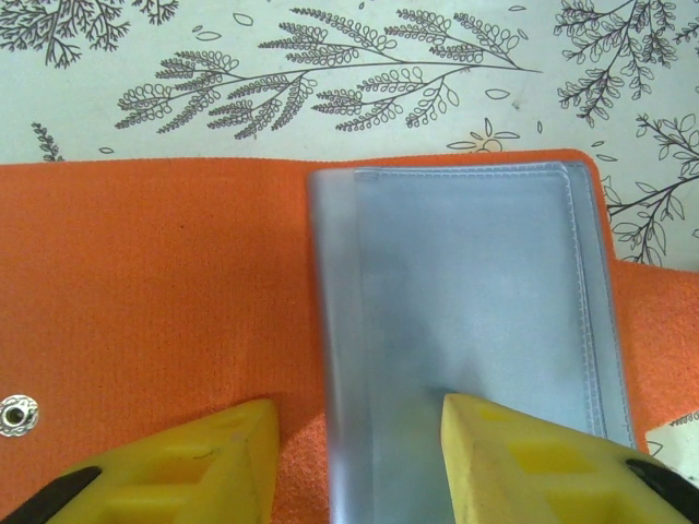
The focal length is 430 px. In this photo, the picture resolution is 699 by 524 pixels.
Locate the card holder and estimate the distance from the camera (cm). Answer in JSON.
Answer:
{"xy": [164, 295], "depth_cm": 9.5}

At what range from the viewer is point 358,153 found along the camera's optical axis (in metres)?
0.109

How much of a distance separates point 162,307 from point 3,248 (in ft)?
0.126

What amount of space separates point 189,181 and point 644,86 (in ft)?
0.413

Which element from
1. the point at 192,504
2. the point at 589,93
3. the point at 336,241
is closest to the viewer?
the point at 192,504

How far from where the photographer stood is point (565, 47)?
0.389ft

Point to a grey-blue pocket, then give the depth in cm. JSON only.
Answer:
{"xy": [470, 284], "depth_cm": 9.9}

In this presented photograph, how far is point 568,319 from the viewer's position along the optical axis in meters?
0.100

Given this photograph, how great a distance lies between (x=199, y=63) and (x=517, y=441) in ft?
0.368

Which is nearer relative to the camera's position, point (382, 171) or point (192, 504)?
point (192, 504)

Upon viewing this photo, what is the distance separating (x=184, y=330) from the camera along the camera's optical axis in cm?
9.4

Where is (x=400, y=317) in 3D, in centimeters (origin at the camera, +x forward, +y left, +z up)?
(9.6, -1.1, -1.2)

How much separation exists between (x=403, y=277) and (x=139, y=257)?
0.197 feet

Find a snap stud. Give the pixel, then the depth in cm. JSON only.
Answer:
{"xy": [16, 414], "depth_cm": 9.1}

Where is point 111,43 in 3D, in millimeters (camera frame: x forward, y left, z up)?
(108, 62, 56)

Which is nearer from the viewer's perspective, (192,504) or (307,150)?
(192,504)

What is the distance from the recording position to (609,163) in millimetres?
114

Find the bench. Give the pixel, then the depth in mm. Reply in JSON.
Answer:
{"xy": [328, 66], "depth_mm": 112}

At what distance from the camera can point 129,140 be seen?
0.344 feet

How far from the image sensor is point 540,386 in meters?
0.098

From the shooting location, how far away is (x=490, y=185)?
0.338 ft
